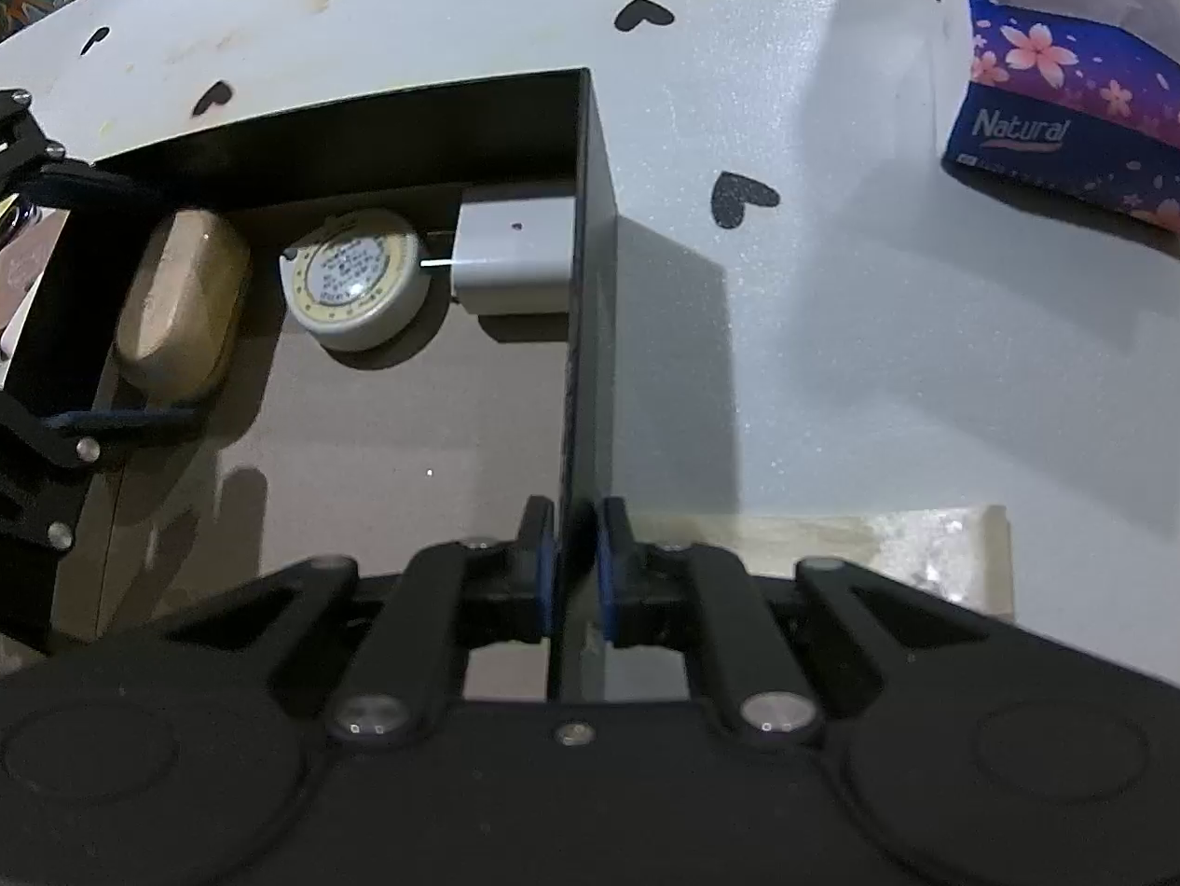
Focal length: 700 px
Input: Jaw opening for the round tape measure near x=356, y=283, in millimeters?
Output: 51
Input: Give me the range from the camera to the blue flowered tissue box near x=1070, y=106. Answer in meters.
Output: 0.178
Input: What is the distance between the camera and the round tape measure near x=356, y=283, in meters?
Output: 0.227
